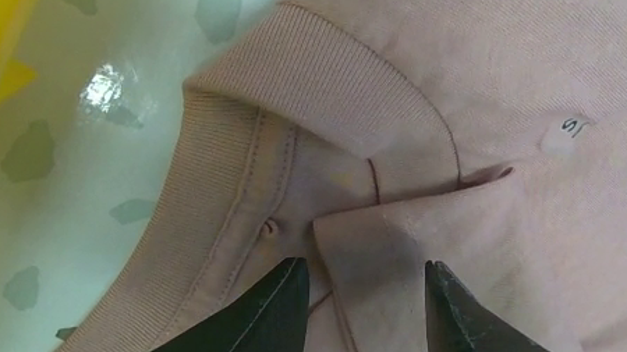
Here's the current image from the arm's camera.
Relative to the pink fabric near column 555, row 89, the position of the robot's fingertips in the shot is lower.
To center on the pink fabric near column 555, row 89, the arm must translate right.
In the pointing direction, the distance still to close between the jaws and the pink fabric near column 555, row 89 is 0.035m.
